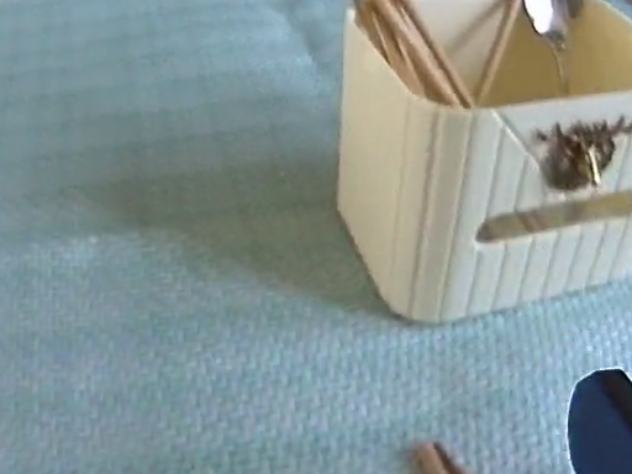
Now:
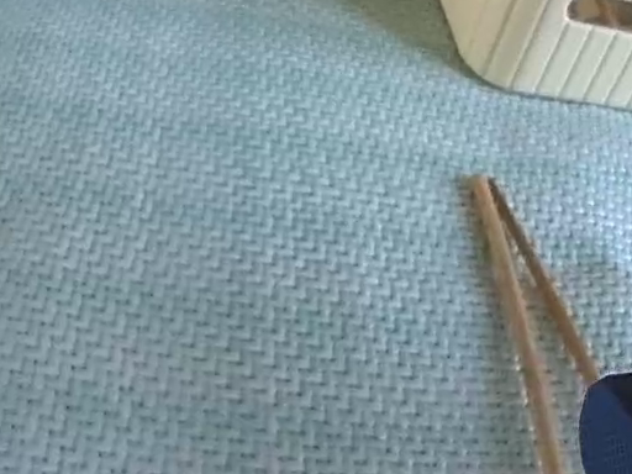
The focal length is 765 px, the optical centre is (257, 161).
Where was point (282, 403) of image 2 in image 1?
out of view
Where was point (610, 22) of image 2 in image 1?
[523, 231]
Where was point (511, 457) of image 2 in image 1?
out of view
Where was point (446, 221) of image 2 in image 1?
out of view
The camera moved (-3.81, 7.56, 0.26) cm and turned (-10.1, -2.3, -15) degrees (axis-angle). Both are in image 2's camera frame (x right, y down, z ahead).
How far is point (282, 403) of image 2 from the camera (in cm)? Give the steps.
In image 1: out of view, so can't triangulate
Depth by eye ≈ 23.5 cm
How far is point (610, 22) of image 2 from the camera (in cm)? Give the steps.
In image 1: (523, 231)
Lens distortion: too large to triangulate
Depth by eye ≈ 34.6 cm
